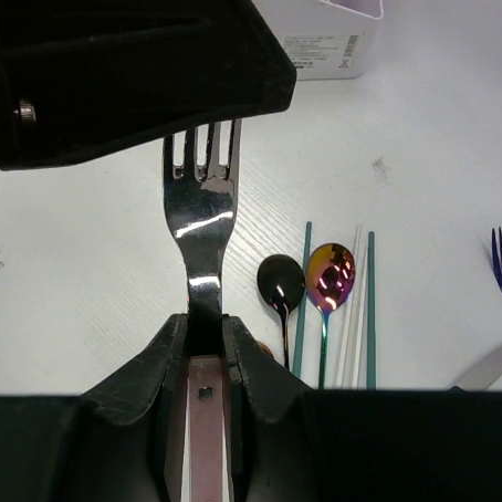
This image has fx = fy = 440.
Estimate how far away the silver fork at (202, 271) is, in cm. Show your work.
Real size ≈ 6.0 cm
Endpoints: (202, 165), (202, 354)
Size in pixels = 354 - 165 = 189 px
Distance = focal length × real size / size in pixels = 440 × 6.0 / 189 = 14.0 cm
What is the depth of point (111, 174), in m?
0.410
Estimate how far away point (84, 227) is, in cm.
39.8
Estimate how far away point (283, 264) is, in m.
0.360
